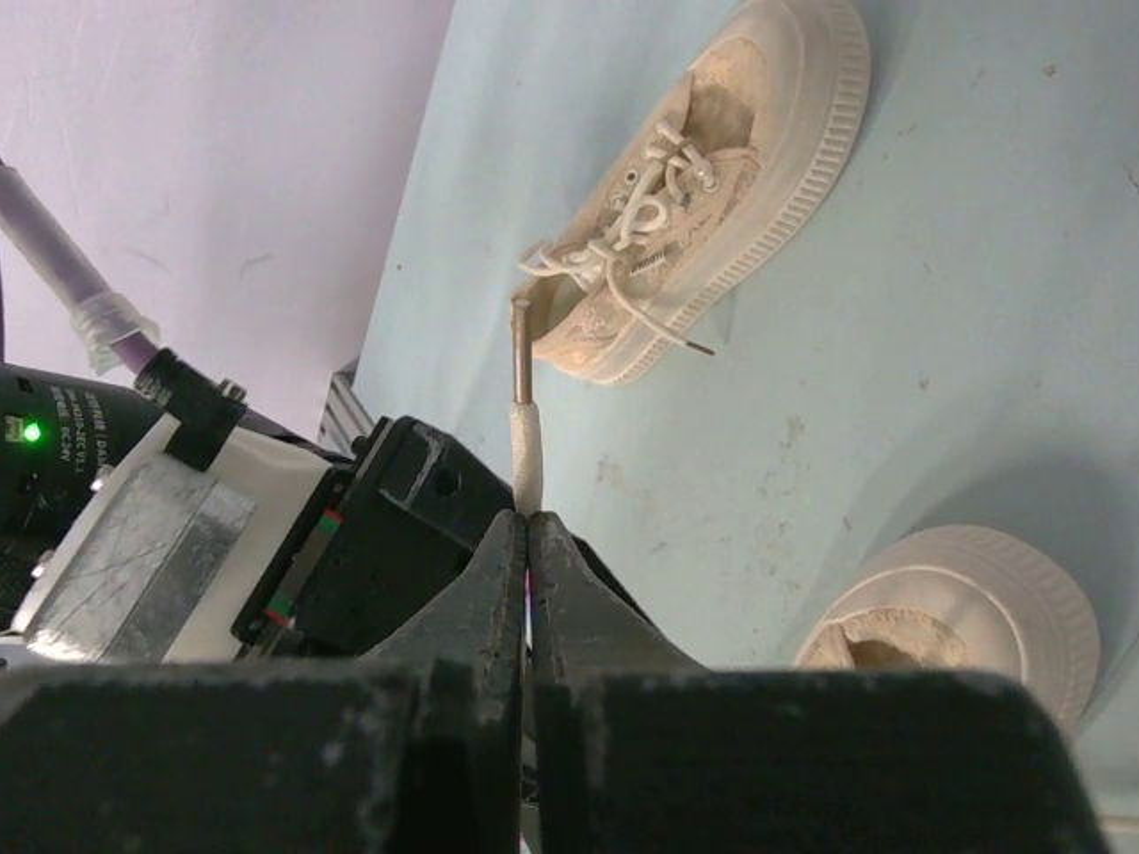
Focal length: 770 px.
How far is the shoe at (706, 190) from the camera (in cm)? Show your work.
True size ≈ 9.8 cm
Edges: (639, 132), (775, 249)
Apparent size = √((775 - 639)² + (249 - 132)²) = 179 px
Depth = focal length · true size / apparent size = 770 · 9.8 / 179 = 42.2 cm
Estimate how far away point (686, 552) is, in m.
0.465
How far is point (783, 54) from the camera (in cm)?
35.3
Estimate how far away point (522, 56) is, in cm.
60.2
